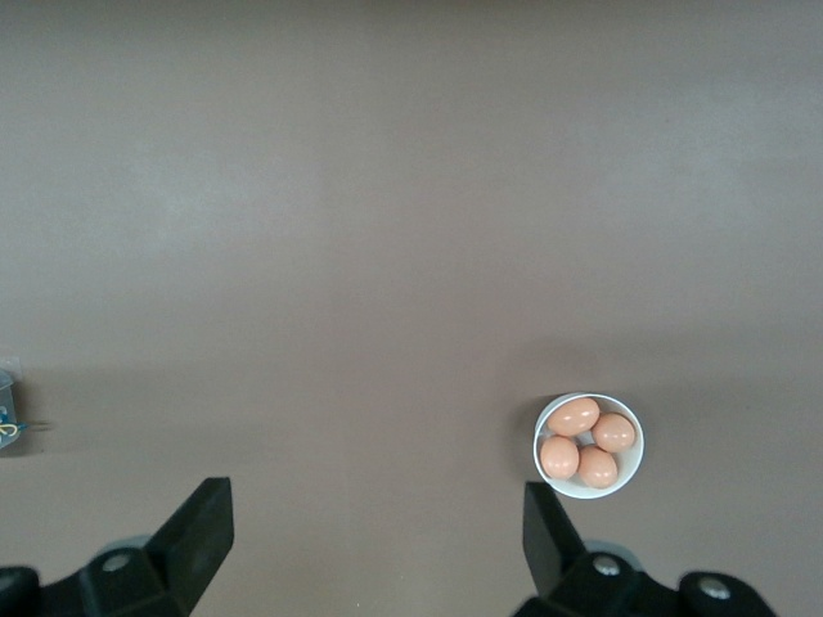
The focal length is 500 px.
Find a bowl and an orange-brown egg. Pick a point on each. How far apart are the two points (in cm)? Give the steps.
Bowl: pixel (572, 487), depth ≈ 54.7 cm
Orange-brown egg: pixel (598, 465), depth ≈ 53.3 cm
Gap in the image plane ≈ 3.7 cm
Depth gap = 54.7 - 53.3 = 1.4 cm
Distance = sqrt(gap in the image plane^2 + depth gap^2) = sqrt(3.7^2 + 1.4^2) = 4.0 cm
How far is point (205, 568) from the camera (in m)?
0.131
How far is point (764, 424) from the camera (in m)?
0.576
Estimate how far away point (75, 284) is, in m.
0.570
